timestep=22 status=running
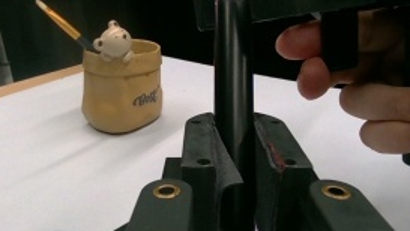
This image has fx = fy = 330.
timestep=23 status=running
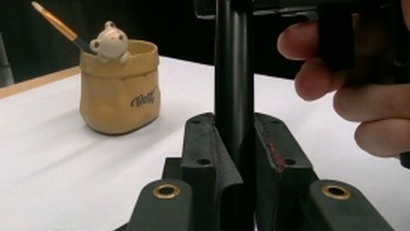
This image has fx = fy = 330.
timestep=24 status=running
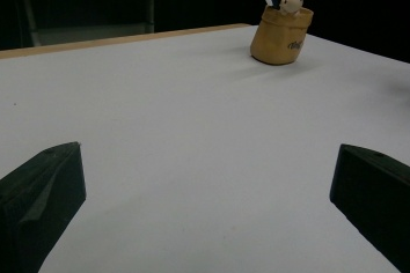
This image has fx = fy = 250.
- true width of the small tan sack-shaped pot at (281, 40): 71 mm
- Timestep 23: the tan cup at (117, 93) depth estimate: 305 mm
